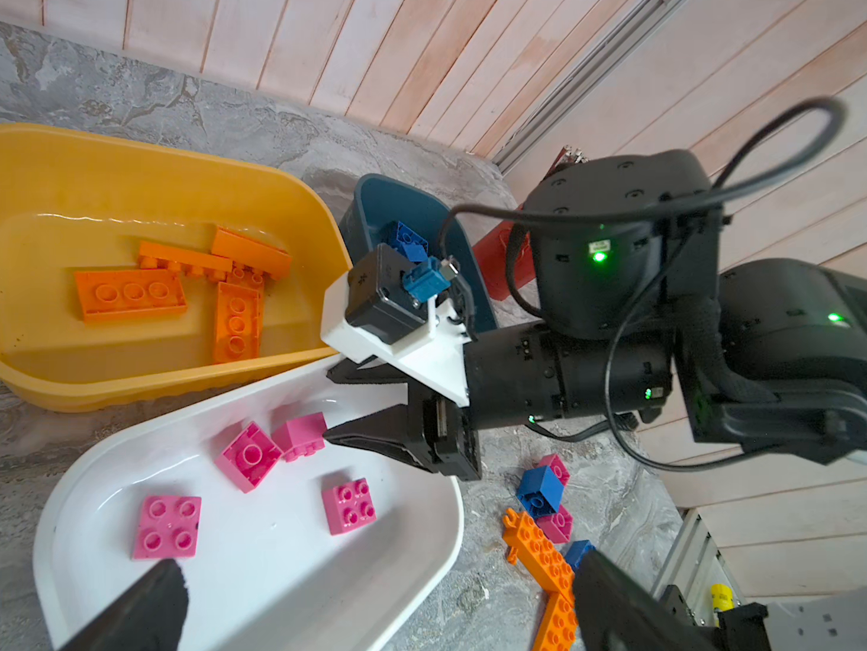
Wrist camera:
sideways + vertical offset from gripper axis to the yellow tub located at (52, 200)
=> 8.7 inches to the left, then 2.0 inches up.
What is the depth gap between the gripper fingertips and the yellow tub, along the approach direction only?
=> 9.0 inches.
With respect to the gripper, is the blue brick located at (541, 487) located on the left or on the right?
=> Right.
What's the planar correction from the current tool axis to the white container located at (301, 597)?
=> 2.0 inches to the left, then 7.0 inches down.
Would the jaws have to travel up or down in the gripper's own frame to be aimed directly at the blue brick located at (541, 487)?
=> Down.
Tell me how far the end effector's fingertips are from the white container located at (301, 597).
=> 8.5 inches.
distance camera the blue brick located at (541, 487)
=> 16.9 inches.
